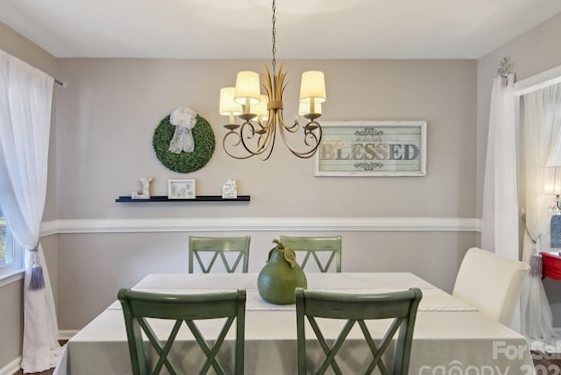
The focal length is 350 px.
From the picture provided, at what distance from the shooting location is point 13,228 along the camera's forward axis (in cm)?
239

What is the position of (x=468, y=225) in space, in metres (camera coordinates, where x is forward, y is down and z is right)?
(3.23, 0.35, 1.72)

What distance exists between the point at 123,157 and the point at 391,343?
2668 millimetres

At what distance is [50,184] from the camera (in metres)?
3.02

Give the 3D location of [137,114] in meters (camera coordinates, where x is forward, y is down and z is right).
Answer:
(3.12, -0.66, -1.28)

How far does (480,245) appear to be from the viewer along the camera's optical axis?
3130 millimetres

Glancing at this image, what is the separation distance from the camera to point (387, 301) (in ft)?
3.98

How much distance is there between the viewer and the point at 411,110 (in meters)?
3.21

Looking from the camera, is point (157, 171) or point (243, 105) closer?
point (243, 105)

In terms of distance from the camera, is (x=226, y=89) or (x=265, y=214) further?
(x=265, y=214)

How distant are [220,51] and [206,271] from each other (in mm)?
1826

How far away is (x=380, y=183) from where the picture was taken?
3.22 meters

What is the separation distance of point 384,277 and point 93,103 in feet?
9.25

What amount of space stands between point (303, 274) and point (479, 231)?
2174 mm

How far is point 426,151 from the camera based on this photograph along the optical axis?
3184 mm

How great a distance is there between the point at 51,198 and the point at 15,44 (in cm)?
124

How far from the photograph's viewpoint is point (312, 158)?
3185mm

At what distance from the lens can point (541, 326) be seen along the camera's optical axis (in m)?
2.85

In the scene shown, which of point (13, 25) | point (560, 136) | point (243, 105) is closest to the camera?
point (243, 105)

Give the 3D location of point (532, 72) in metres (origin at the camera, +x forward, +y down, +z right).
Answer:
(2.61, -0.85, 1.86)

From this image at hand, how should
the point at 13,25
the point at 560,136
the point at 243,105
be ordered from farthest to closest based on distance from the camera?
the point at 560,136, the point at 13,25, the point at 243,105

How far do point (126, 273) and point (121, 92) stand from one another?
1624mm
